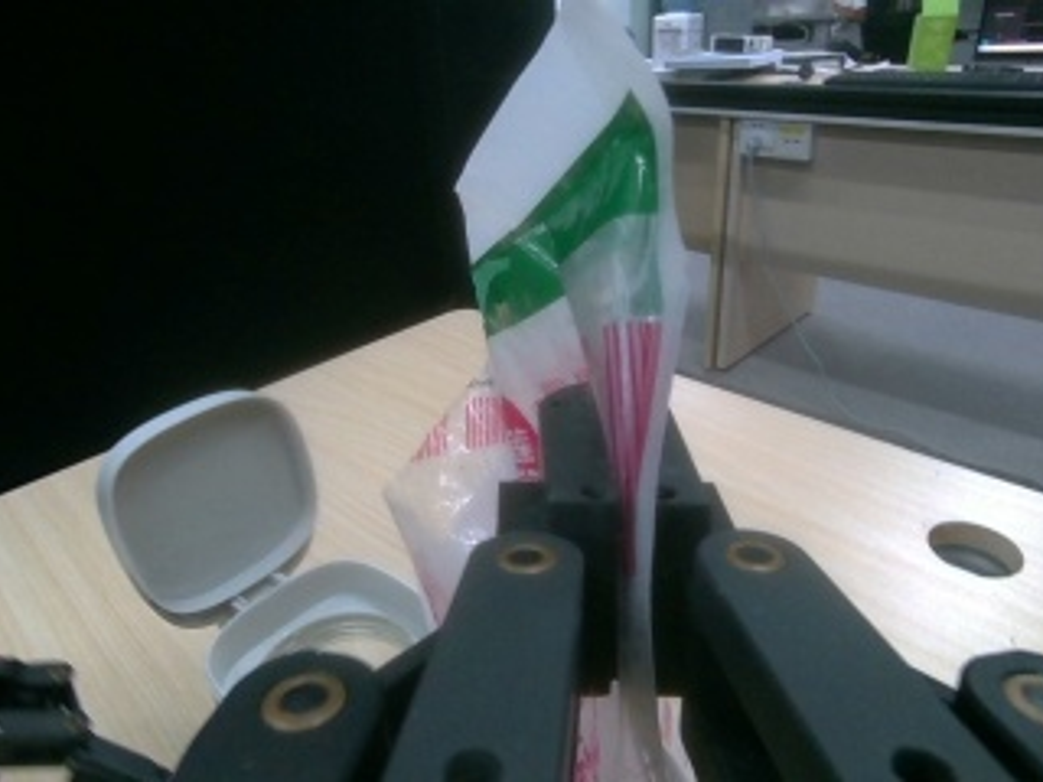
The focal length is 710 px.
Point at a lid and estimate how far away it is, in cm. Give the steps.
Pixel: (206, 480)
Opposite edges: (116, 546), (306, 452)
Apparent size = √((306 - 116)² + (546 - 452)²) = 212 px
Real size ≈ 7.4 cm
Distance from the camera = focal length × real size / apparent size = 710 × 7.4 / 212 = 24.8 cm
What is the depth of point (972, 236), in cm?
141.7
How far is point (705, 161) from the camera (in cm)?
172.1
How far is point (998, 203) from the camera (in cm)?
136.0
